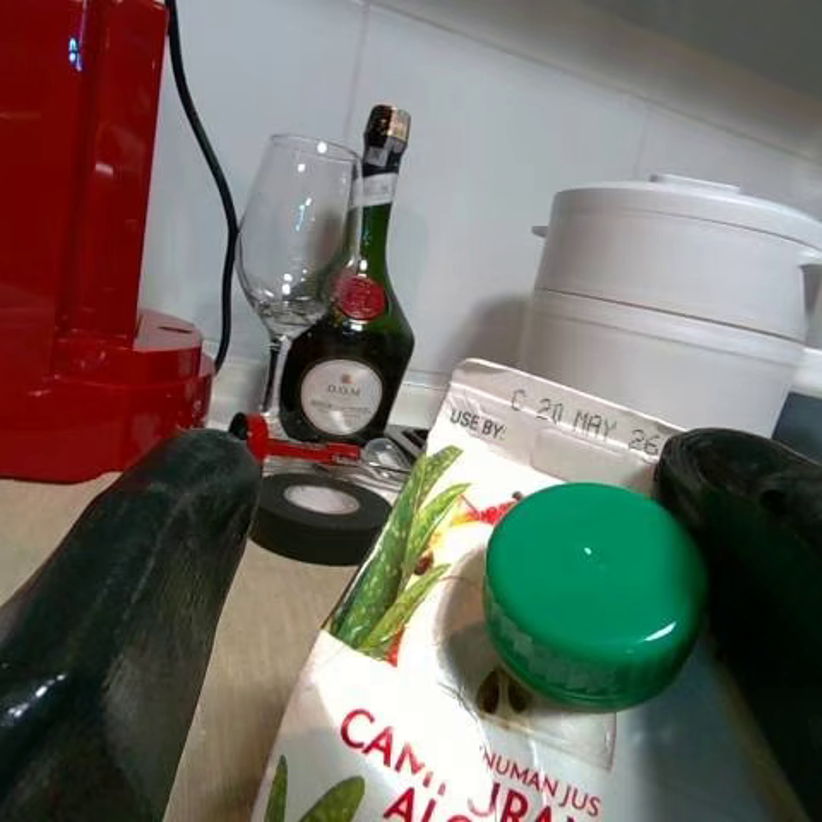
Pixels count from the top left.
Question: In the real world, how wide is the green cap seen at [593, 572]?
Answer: A grasp on the green cap seen at [593, 572] requires a jaw opening of about 23mm.

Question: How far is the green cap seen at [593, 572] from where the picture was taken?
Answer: The green cap seen at [593, 572] appears at a camera distance of 78mm.

